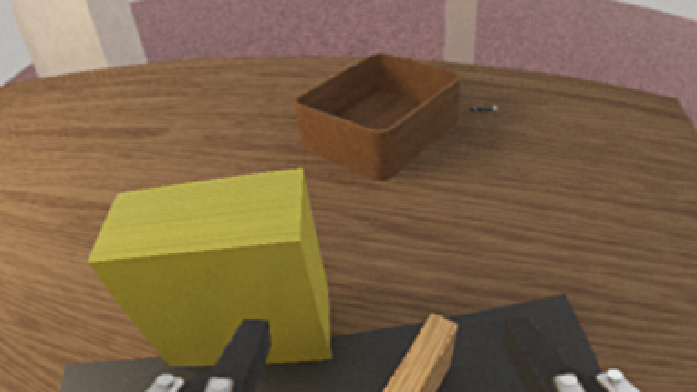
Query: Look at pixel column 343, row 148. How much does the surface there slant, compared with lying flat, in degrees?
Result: around 90 degrees
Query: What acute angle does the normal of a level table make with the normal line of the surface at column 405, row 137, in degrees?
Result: around 90 degrees
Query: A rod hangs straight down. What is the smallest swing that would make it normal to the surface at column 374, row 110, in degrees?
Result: around 0 degrees
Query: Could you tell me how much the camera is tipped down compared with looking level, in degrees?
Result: around 41 degrees
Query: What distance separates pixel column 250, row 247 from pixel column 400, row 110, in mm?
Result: around 363 millimetres
